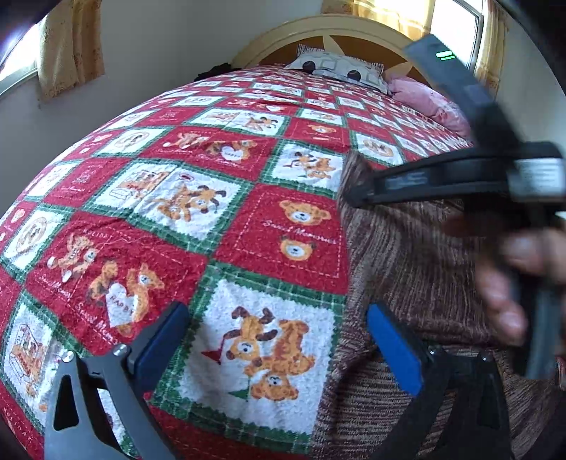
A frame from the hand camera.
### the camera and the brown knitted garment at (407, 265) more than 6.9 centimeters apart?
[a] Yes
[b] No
a

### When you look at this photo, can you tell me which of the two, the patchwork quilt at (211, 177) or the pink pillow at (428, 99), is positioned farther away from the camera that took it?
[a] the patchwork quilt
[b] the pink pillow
b

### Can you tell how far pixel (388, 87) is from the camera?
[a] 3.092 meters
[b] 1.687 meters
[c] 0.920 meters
c

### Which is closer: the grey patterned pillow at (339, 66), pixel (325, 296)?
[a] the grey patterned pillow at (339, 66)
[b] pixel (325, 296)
b

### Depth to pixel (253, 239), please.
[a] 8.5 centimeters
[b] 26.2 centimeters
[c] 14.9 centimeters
c

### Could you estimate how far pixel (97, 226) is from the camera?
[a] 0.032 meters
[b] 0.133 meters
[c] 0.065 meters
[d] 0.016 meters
b

